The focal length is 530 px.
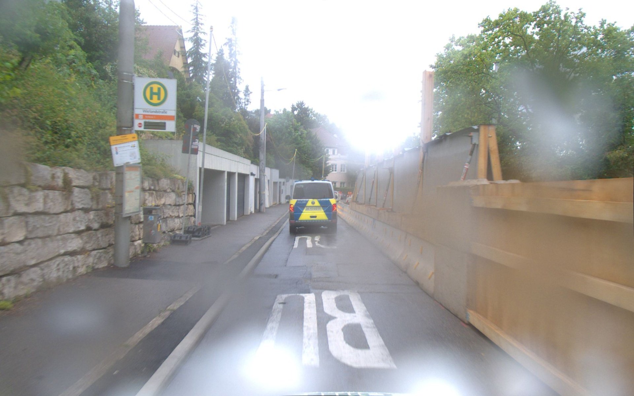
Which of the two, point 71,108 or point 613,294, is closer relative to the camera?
point 613,294

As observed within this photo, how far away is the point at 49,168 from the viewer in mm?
7742

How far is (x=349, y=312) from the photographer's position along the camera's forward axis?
21.9ft

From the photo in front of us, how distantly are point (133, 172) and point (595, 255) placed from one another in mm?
7830

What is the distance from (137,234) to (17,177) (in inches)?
176

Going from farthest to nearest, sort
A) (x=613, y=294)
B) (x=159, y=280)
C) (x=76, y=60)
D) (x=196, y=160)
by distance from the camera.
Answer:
(x=196, y=160) > (x=76, y=60) > (x=159, y=280) > (x=613, y=294)

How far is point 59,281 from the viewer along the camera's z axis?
755 cm

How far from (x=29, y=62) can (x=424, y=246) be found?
7.96m

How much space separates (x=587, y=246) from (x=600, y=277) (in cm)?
41

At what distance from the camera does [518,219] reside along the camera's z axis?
5310 millimetres

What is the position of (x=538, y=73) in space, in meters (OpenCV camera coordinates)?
(12.93, -6.94, 31.87)

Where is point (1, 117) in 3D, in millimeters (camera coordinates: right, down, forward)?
(-4701, -1076, 7826)

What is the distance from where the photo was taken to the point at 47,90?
32.2 feet

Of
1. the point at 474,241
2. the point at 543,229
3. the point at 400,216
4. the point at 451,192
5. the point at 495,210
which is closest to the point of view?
the point at 543,229

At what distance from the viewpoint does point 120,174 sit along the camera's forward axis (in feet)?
31.2

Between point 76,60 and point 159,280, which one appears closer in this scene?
point 159,280

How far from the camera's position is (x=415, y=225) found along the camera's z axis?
10621 millimetres

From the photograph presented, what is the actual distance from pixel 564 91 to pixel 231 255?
23.6 metres

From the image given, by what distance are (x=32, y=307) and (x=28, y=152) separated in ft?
8.13

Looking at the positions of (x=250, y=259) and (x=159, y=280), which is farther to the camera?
(x=250, y=259)

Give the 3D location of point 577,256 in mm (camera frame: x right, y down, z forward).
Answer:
(1983, 454, 4138)

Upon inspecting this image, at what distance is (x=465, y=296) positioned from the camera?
6.60 m

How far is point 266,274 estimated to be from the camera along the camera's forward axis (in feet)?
31.7
